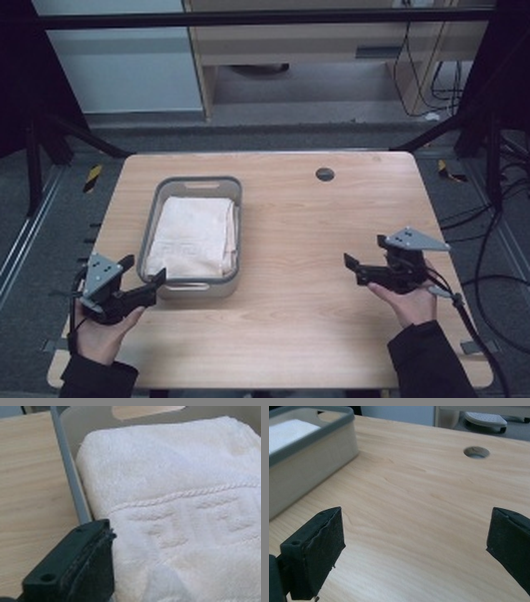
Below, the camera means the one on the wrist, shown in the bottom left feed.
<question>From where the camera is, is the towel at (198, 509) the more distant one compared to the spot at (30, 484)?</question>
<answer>No</answer>
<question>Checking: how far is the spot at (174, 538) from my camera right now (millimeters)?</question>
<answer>194mm</answer>
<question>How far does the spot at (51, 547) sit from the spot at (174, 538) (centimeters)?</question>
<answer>12.9cm</answer>
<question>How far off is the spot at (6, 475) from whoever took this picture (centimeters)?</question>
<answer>37.6cm</answer>
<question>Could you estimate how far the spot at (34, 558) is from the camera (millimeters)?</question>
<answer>276mm</answer>
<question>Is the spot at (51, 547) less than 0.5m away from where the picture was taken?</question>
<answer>Yes</answer>
